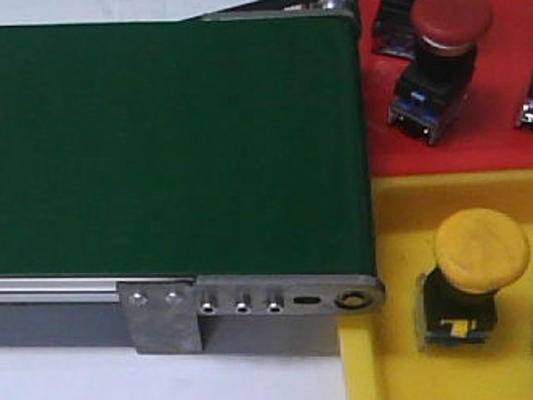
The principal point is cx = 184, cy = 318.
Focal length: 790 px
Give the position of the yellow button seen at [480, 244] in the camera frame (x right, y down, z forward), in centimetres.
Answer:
(12.1, -3.0, 32.4)
